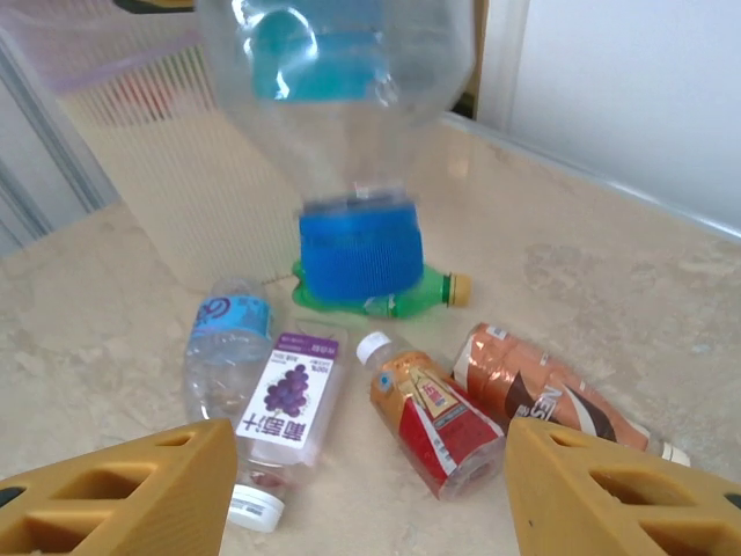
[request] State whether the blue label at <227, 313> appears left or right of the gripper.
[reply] left
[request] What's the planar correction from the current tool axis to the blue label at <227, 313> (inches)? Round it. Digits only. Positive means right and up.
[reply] -5, -5
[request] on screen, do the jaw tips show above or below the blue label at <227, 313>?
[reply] below
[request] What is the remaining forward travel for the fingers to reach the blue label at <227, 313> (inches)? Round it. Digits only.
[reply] 10
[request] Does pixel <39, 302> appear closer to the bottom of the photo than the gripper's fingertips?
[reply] no
